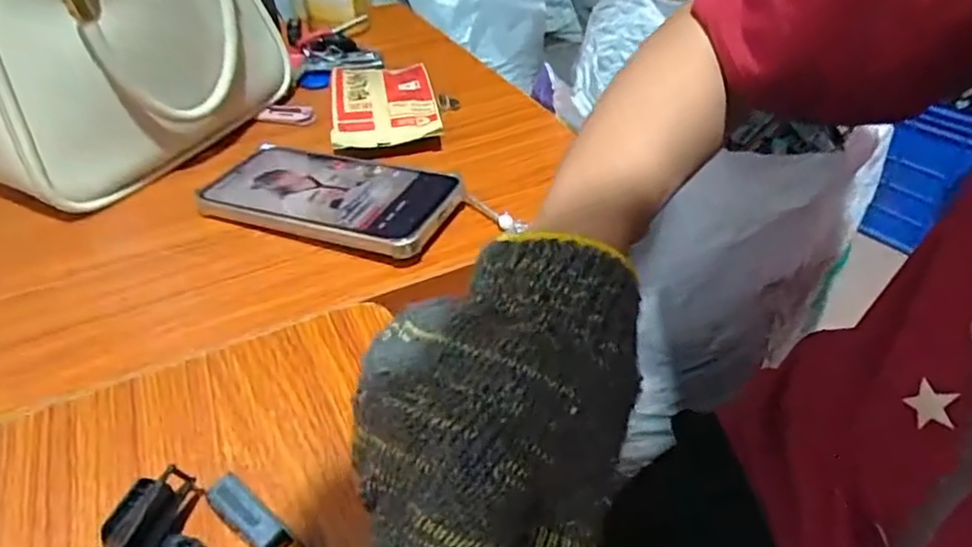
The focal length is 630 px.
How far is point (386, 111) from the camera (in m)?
0.505
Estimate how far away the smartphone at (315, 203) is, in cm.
41.8
